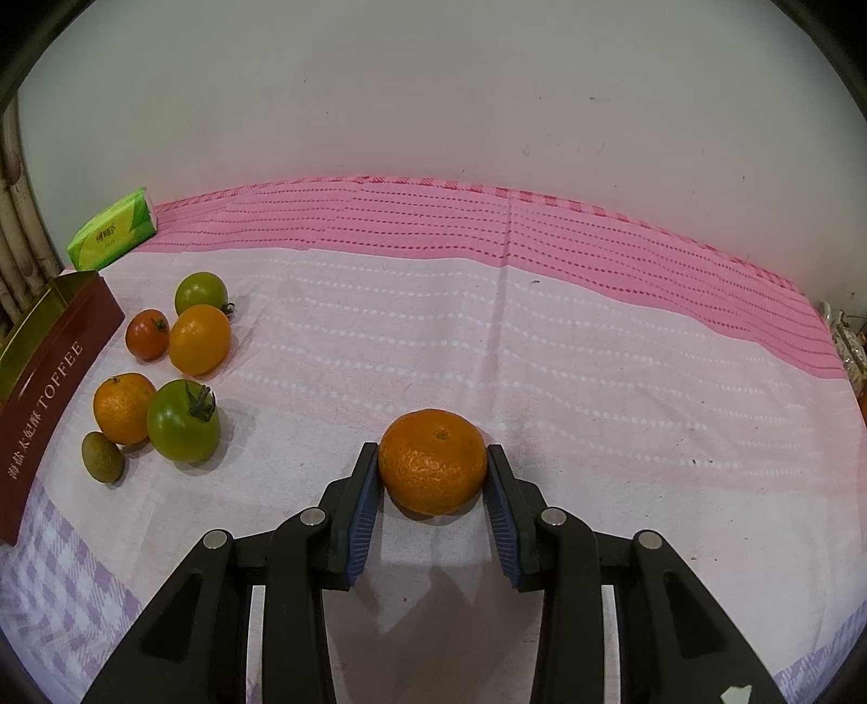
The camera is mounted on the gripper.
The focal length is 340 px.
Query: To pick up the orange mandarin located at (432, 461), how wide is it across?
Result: 0.035 m
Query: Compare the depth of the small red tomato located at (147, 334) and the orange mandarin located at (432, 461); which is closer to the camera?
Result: the orange mandarin
